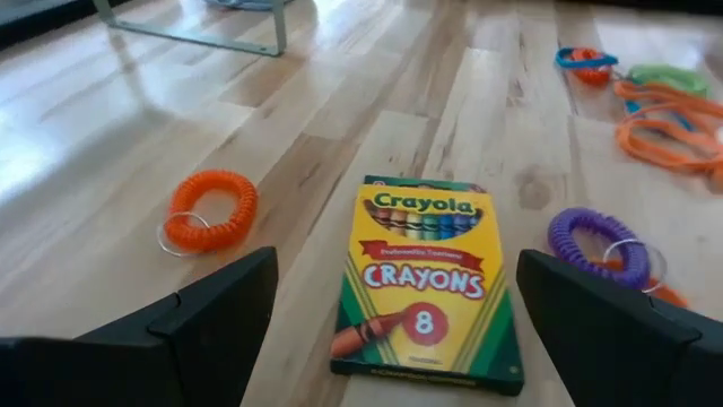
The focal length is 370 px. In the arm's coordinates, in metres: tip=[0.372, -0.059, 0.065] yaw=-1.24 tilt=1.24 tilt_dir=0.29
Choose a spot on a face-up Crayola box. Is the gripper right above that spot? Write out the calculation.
Face-up Crayola box: pixel (425, 326)
Where the gripper would land: (380, 344)
Offset right in the image ≈ 0.017 m
Offset up in the image ≈ 0.008 m
Image right, in the arm's axes = (cos(yaw), sin(yaw)) = (cos(-1.24), sin(-1.24)) = (0.325, -0.946)
Image up, in the arm's axes = (-sin(yaw), cos(yaw)) = (0.946, 0.325)
Move = offset right × image right + offset up × image up = 0.017 × (0.325, -0.946) + 0.008 × (0.946, 0.325) = (0.013, -0.013) m
New position = tip + move = (0.372, -0.059) + (0.013, -0.013) = (0.385, -0.072) m
Length of the move = √(0.013² + (-0.013)²) = 0.018 m
Lined up (within 0.02 m)? 0.018 < 0.02, so yes
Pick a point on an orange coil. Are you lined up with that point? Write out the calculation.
Orange coil: pixel (199, 239)
Where the gripper would land: (380, 344)
Offset right in the image ≈ -0.084 m
Offset up in the image ≈ 0.051 m
Image right, in the arm's axes = (cos(yaw), sin(yaw)) = (cos(-1.24), sin(-1.24)) = (0.325, -0.946)
Image up, in the arm's axes = (-sin(yaw), cos(yaw)) = (0.946, 0.325)
Move = offset right × image right + offset up × image up = -0.084 × (0.325, -0.946) + 0.051 × (0.946, 0.325) = (0.021, 0.096) m
New position = tip + move = (0.372, -0.059) + (0.021, 0.096) = (0.393, 0.037) m
Length of the move = √(0.021² + 0.096²) = 0.098 m
Lined up (within 0.02 m)? 0.098 ≥ 0.02, so no
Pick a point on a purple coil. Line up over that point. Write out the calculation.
Purple coil: pixel (576, 218)
Where the gripper would land: (380, 344)
Offset right in the image ≈ 0.103 m
Offset up in the image ≈ 0.068 m
Image right, in the arm's axes = (cos(yaw), sin(yaw)) = (cos(-1.24), sin(-1.24)) = (0.325, -0.946)
Image up, in the arm's axes = (-sin(yaw), cos(yaw)) = (0.946, 0.325)
Move = offset right × image right + offset up × image up = 0.103 × (0.325, -0.946) + 0.068 × (0.946, 0.325) = (0.098, -0.075) m
New position = tip + move = (0.372, -0.059) + (0.098, -0.075) = (0.470, -0.134) m
Length of the move = √(0.098² + (-0.075)²) = 0.123 m
Lined up already (within 0.02 m)? 0.123 ≥ 0.02, so no
